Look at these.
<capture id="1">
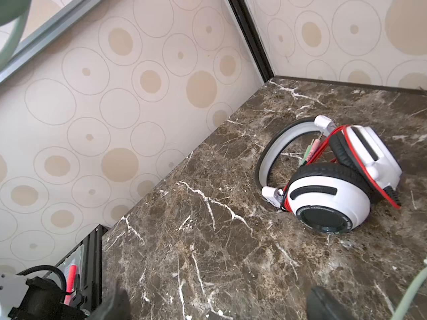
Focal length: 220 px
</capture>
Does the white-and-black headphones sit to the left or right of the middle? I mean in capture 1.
right
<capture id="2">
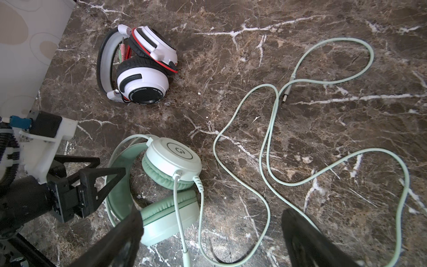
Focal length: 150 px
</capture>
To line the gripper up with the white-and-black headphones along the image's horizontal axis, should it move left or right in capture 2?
left
